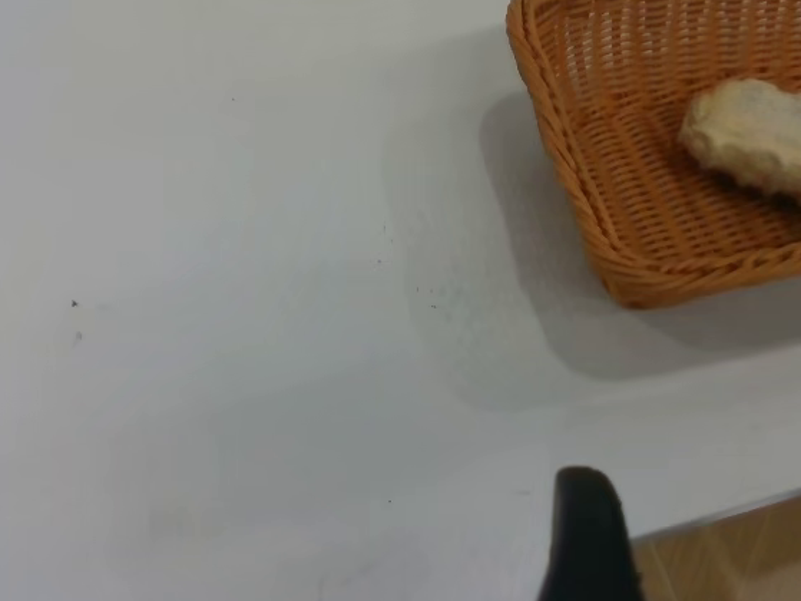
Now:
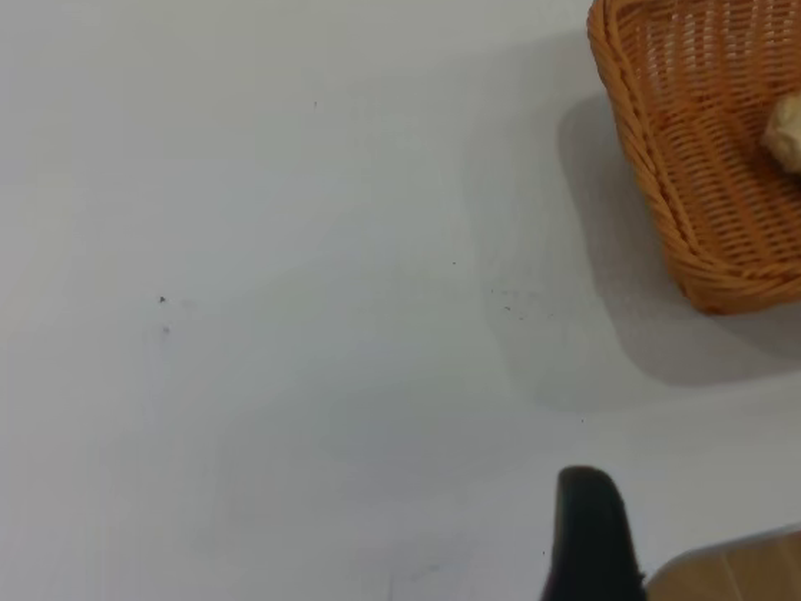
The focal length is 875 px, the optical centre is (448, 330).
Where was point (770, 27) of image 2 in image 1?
[684, 25]
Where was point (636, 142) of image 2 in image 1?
[557, 140]
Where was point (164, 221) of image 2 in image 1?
[74, 223]
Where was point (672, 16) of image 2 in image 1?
[590, 14]
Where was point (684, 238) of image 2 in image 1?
[605, 235]
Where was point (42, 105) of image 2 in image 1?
out of view
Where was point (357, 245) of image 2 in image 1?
[279, 246]
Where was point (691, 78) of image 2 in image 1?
[609, 75]
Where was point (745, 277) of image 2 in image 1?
[664, 272]
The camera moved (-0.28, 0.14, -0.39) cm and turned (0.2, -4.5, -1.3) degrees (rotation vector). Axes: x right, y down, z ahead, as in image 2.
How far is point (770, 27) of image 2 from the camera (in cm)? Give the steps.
In image 1: (684, 25)
Lens distortion: small
Without the rotation = (684, 25) rotated by (-0.2, 4.5, 1.3) degrees = (766, 27)
Disparity in x = 766 - 770 = -4 px, too small to triangulate
Estimated depth ~ 50.6 cm
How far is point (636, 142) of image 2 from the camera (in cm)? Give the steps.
In image 1: (557, 140)
Lens distortion: small
Without the rotation = (557, 140) rotated by (-0.2, 4.5, 1.3) degrees = (632, 144)
Disparity in x = 632 - 636 = -4 px, too small to triangulate
Estimated depth ~ 42.4 cm
